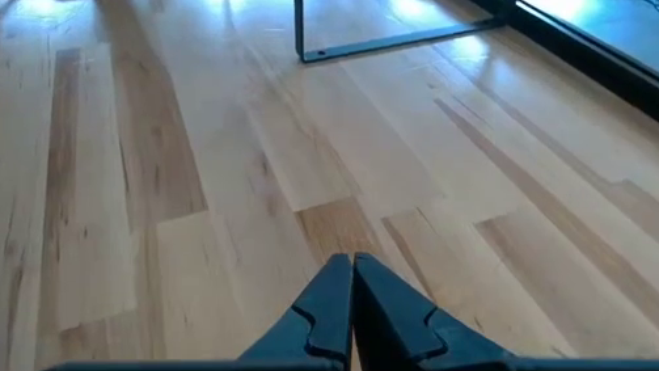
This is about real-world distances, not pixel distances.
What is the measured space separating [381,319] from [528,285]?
166 millimetres

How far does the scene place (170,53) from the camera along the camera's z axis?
36.4cm

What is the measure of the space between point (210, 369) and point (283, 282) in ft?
0.581

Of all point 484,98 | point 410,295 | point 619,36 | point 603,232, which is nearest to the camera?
point 410,295

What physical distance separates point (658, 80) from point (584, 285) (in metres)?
0.203

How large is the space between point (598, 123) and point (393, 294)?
29.8 centimetres

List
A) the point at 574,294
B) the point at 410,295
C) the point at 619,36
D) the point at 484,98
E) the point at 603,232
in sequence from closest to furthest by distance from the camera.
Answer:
the point at 410,295
the point at 574,294
the point at 603,232
the point at 484,98
the point at 619,36

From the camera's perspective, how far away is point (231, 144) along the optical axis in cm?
28.0

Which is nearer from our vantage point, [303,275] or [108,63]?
[303,275]

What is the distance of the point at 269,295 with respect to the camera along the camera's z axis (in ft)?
0.664

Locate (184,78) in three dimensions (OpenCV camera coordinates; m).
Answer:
(-0.116, -0.086, 0.338)

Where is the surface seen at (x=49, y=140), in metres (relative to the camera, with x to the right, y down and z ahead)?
(-0.188, -0.030, 0.277)

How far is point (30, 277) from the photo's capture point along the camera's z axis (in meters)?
0.204

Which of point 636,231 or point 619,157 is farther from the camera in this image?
point 619,157

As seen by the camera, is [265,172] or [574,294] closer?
[574,294]

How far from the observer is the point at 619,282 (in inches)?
8.46

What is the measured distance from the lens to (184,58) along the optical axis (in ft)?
1.179

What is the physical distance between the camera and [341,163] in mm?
271

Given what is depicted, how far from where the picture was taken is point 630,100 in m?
0.328

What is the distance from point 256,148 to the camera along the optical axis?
0.279 metres

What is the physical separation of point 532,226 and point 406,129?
0.104 metres

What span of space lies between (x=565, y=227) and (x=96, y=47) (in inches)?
15.25

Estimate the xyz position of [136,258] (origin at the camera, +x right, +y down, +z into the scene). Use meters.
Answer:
(-0.100, 0.038, 0.214)
